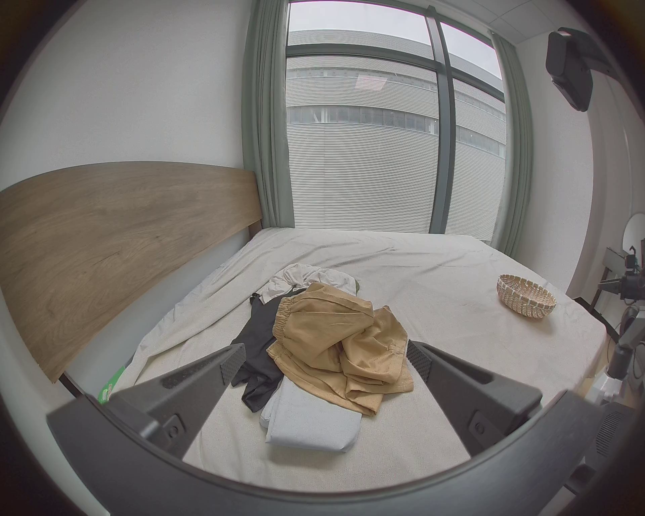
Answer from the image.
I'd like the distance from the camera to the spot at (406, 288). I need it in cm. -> About 62.6 cm
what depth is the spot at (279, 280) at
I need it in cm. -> About 57.3 cm
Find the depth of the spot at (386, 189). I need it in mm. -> About 1417 mm
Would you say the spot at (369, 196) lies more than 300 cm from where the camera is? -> No
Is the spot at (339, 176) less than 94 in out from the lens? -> Yes
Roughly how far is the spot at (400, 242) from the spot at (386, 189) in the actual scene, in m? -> About 0.573 m
